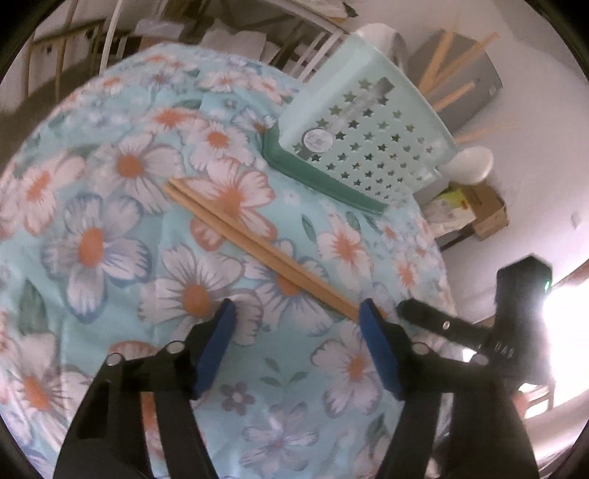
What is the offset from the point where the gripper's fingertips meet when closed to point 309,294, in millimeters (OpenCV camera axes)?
(10, -4, 17)

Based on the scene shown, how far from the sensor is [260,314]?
12.1cm

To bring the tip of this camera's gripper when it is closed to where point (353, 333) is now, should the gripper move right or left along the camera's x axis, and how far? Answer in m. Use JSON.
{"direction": "right", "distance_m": 0.043}

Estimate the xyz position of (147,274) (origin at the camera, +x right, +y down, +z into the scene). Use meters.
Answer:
(-0.074, 0.013, 0.095)

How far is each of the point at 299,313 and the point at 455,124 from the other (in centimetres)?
232.9

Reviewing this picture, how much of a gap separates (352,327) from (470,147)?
198 millimetres

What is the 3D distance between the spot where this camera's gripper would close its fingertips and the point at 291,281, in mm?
18

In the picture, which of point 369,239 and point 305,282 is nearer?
point 305,282

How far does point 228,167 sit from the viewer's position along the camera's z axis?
0.493ft

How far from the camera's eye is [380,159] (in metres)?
0.19

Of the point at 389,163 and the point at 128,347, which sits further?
the point at 389,163

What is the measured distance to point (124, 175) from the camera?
10.1cm

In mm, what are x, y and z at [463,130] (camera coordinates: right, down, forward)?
(1593, -1107, 1473)

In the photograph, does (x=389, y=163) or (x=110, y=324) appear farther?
(x=389, y=163)

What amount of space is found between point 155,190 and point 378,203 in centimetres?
23.5

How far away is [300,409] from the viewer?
10.5 centimetres

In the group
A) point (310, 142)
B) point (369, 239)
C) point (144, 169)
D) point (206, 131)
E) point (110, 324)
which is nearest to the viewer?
point (110, 324)

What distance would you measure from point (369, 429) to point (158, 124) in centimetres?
28.2

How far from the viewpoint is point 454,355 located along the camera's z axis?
0.751 feet

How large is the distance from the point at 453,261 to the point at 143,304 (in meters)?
1.93

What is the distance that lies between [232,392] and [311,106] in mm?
195

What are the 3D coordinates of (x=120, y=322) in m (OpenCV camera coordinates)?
(-0.080, 0.034, 0.077)

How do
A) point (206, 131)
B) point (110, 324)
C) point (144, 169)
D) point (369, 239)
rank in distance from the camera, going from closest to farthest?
point (110, 324) → point (144, 169) → point (206, 131) → point (369, 239)

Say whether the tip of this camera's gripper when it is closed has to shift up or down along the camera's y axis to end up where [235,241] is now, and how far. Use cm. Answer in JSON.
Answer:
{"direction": "up", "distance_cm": 3.8}

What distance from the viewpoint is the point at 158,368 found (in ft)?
0.19

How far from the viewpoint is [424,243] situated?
305 millimetres

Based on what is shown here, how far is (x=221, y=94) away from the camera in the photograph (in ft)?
0.64
